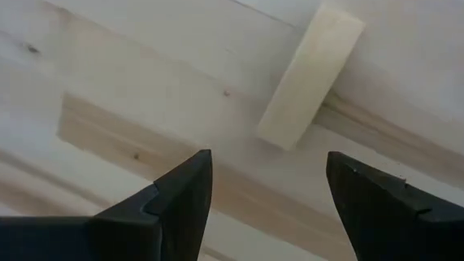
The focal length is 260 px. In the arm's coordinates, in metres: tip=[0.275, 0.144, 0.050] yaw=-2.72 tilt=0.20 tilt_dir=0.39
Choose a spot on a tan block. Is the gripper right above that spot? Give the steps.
Tan block: pixel (310, 74)
Going straight down, the gripper lands at: (283, 115)
Gap right in the image ~ 0.015 m
Gap up in the image ~ 0.025 m
Image right, in the arm's axes = (cos(yaw), sin(yaw)) = (cos(-2.72), sin(-2.72)) = (-0.912, -0.409)
Image up, in the arm's axes = (-sin(yaw), cos(yaw)) = (0.409, -0.912)
Move = gap right * image right + gap up * image up = 0.015 * (-0.912, -0.409) + 0.025 * (0.409, -0.912) = (-0.003, -0.029) m
Target = tip + move = (0.275, 0.144) + (-0.003, -0.029) = (0.272, 0.115) m
Length of the move = sqrt((-0.003)**2 + (-0.029)**2) = 0.029 m
Lined up (within 0.02 m)? 0.029 >= 0.02, so no
